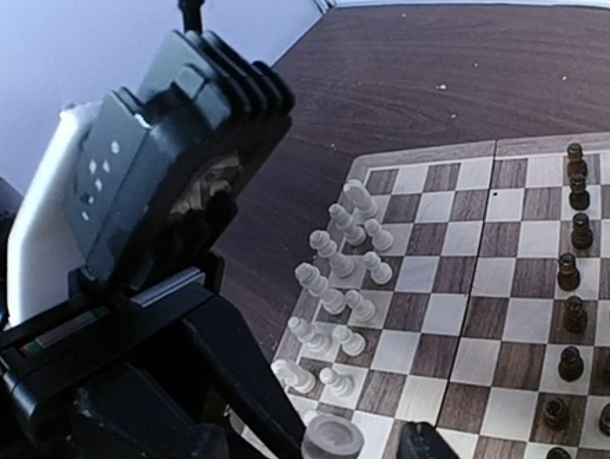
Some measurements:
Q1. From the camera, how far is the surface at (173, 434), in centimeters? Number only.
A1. 10.2

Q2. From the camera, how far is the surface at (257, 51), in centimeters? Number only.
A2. 79.9

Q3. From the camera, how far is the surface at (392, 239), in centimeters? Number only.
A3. 36.8

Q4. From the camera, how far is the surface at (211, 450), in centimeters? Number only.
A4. 8.1

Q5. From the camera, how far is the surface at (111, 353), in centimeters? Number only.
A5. 11.1

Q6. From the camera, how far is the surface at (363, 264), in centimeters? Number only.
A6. 37.2

